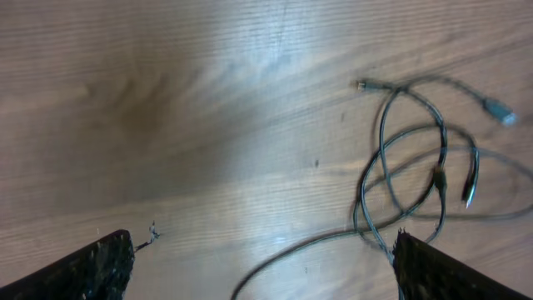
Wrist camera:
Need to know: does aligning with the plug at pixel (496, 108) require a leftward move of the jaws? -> nope
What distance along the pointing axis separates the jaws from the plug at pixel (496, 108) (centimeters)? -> 22.7
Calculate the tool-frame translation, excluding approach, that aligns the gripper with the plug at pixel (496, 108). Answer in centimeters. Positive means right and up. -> (26.3, -2.0)
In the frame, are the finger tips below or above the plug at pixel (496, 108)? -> below
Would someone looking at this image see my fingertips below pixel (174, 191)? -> yep
